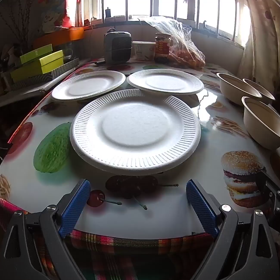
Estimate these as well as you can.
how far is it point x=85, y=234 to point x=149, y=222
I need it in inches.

Around 2.2 inches.

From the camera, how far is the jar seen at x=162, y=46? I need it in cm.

Around 42.6 centimeters.

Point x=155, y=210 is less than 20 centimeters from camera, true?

Yes.

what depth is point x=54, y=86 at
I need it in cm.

Around 39.6 centimeters.

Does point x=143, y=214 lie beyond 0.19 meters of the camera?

No.

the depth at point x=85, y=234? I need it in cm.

Around 8.4 centimeters.

